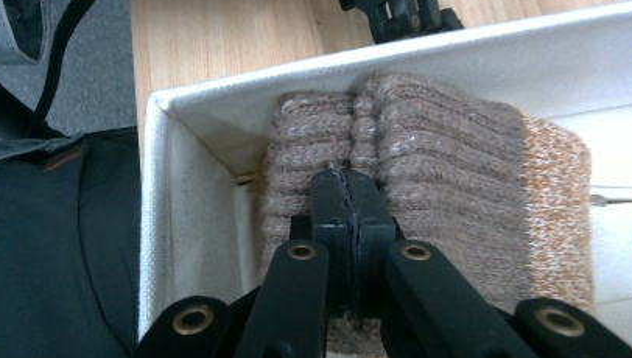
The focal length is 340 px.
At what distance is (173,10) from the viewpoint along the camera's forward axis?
0.685ft

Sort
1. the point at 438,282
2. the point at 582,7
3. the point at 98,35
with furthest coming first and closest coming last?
the point at 98,35
the point at 582,7
the point at 438,282

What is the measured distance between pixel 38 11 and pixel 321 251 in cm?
25.5

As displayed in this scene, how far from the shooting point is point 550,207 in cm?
14.1

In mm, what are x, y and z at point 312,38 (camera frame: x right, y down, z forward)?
(-2, -86, 206)

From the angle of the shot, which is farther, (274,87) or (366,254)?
(274,87)

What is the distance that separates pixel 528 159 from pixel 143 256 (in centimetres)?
14.9

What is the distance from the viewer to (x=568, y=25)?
0.103 metres

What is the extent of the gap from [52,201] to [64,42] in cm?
13.6

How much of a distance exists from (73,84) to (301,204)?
1005 mm

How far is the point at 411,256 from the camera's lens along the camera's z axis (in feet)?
0.233

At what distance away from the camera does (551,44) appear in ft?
0.371

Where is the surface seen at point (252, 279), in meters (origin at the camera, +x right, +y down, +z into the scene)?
(-0.032, 0.050, 0.169)

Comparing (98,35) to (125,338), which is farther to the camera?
(98,35)

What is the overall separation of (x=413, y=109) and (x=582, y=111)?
146 mm

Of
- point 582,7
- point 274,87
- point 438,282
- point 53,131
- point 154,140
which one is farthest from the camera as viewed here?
point 53,131

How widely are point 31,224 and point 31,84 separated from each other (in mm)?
872

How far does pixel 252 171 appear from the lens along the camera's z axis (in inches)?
6.92

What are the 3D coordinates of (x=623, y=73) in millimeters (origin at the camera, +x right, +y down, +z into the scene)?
(131, -45, 146)

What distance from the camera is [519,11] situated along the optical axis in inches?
8.55

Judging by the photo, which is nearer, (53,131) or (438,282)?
(438,282)

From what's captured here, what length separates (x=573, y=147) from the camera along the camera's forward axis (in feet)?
0.479

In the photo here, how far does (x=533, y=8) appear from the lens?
21.7cm
